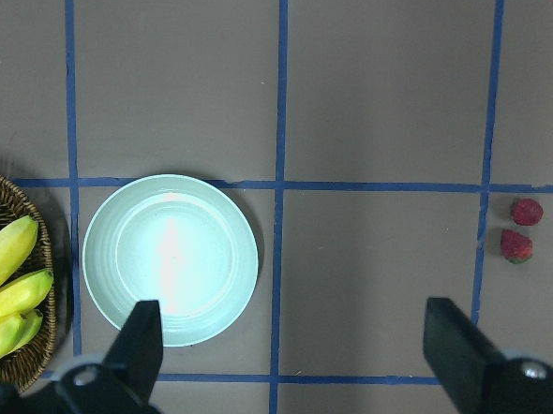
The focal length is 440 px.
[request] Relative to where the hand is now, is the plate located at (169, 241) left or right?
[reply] left
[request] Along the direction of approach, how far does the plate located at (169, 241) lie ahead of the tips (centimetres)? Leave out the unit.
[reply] 34.1
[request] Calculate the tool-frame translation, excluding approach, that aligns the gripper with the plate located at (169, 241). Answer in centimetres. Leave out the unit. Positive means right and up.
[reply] [-12.6, -7.8]
